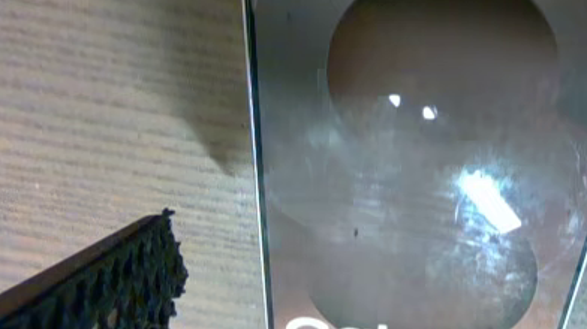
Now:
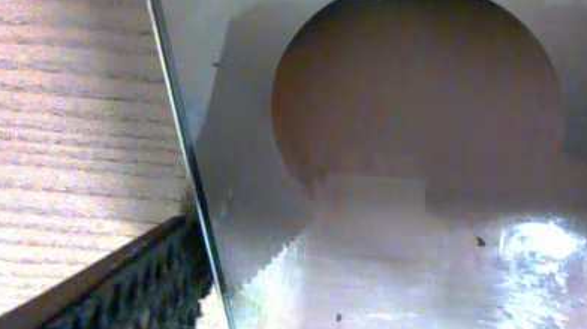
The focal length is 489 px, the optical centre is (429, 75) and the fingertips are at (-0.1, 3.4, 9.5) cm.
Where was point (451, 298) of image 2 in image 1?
[450, 222]
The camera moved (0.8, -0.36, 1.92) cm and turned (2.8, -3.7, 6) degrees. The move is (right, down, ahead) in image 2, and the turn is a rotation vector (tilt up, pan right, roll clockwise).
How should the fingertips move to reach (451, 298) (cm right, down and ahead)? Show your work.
In image 1: (450, 222)
Lens distortion: small
Without the rotation = (450, 222) rotated by (-2.8, 3.7, -6) degrees = (499, 245)
Shift in y = 245 - 298 = -53 px
Pixels from centre = 245 - 75 = 170 px
Depth = (focal length * move down - pixels from centre * move ahead) / shift = (489 * (-0.36) - 170 * 1.92) / (-53) = (-176.04 - 326.4) / (-53) = -502.44 / (-53) = 9.5 cm
Right of the camera = (x - centre x) * depth / focal length = (451 - 429) * 9.5 / 489 = 0.4 cm
Down from the camera = (y - centre y) * depth / focal length = (298 - 75) * 9.5 / 489 = 4.3 cm
From the fingertips = (right, down, depth) - fingertips = (0.4, 4.3, 9.5) - (-0.1, 3.4, 9.5) = (0.5, 0.9, 0.0) cm
Between the fingers? yes
